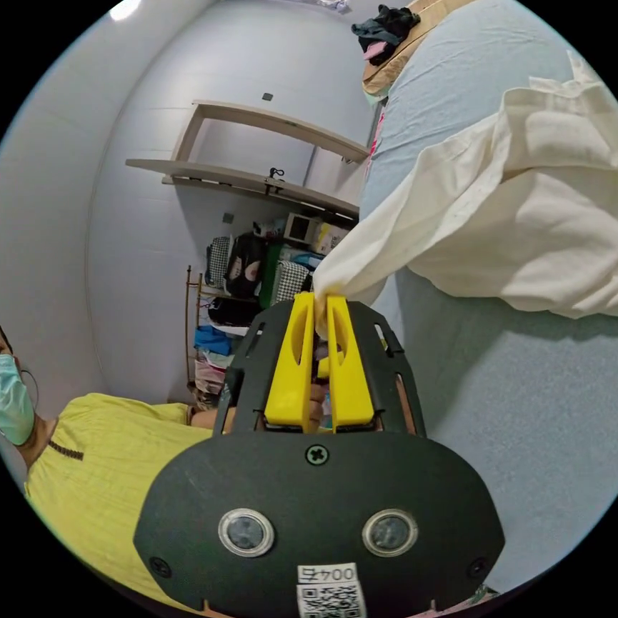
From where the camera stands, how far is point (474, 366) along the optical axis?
0.696ft

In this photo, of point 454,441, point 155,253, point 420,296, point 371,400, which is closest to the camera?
point 371,400

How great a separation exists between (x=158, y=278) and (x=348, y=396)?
2600 millimetres

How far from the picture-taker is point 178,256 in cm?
193.8

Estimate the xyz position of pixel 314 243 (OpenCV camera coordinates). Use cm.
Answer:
(5.0, -63.3, 185.5)

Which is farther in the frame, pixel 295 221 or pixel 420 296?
pixel 295 221

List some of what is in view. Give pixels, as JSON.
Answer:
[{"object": "pale blue bed sheet", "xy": [550, 421]}, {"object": "white cotton t-shirt", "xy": [541, 219]}]

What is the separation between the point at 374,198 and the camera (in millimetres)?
497

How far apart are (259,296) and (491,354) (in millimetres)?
1863

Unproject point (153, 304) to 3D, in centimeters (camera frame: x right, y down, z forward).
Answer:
(-187.7, -4.1, 199.3)

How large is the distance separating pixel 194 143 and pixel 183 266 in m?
1.54

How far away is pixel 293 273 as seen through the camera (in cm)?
148.0

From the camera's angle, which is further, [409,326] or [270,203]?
[270,203]

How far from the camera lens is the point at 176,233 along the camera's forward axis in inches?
73.53

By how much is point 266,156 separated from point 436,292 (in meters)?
2.56

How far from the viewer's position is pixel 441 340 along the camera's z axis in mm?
274

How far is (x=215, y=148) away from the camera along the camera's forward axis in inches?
71.62

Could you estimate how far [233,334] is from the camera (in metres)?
1.83
